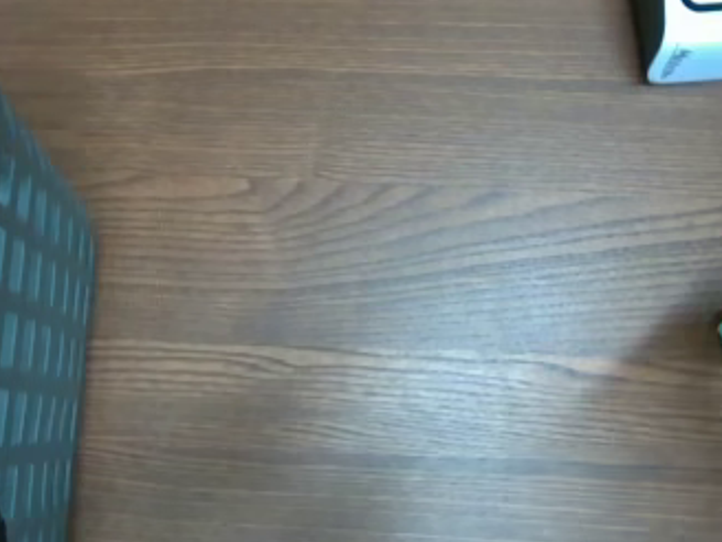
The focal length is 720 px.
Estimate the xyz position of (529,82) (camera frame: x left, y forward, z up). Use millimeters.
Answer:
(-129, 544, 143)

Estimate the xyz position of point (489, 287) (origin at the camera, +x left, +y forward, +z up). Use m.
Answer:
(-0.092, 0.509, -0.012)

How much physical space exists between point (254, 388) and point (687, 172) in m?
0.354

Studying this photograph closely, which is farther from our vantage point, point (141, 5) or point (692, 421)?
point (141, 5)

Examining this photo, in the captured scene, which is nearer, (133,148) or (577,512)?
(577,512)

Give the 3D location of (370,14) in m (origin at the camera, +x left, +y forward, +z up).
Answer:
(-0.008, 0.556, 0.199)

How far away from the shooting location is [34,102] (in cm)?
54.0

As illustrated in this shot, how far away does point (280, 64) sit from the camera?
54.7 cm

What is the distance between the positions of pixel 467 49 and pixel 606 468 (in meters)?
0.323

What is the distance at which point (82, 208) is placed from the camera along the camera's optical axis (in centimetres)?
45.1

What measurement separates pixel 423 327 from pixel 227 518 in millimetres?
185

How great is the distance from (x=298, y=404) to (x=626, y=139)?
0.311 m

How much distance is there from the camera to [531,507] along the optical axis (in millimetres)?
477

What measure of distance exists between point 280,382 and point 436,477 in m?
0.124

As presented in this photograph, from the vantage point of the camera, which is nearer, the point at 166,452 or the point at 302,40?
the point at 166,452

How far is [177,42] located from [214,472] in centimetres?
32.1

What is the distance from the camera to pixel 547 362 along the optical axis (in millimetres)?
498

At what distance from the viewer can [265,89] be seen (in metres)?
0.543

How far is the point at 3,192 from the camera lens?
1.062 feet

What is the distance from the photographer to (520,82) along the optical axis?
544 millimetres

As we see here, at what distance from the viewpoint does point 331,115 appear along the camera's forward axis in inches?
21.18
